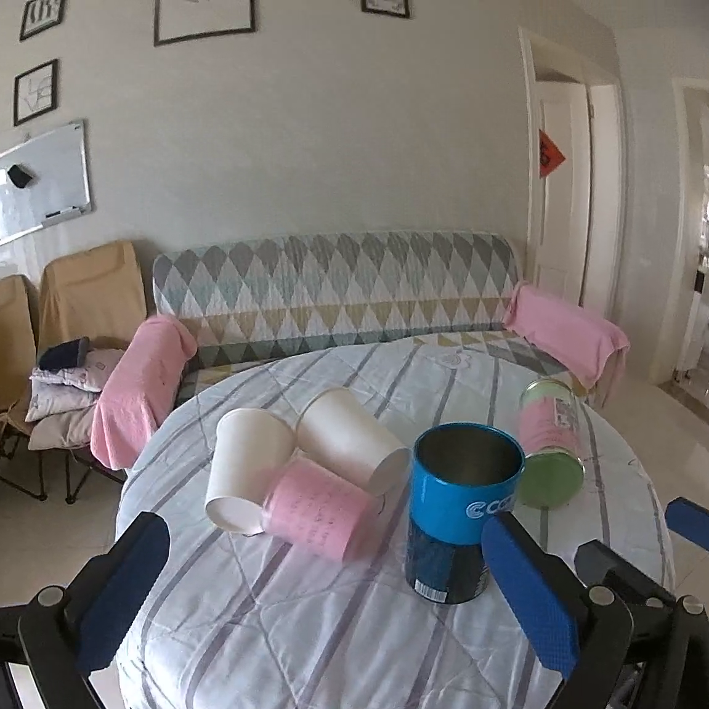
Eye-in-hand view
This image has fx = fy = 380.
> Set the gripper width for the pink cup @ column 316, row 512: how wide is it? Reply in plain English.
My estimate is 6.4 cm.
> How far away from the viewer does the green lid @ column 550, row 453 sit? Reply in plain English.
Somewhere near 25.5 cm.
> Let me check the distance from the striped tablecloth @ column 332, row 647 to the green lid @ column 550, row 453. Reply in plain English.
Straight line: 21.2 cm.
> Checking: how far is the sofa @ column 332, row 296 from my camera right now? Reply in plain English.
Roughly 136.8 cm from the viewpoint.
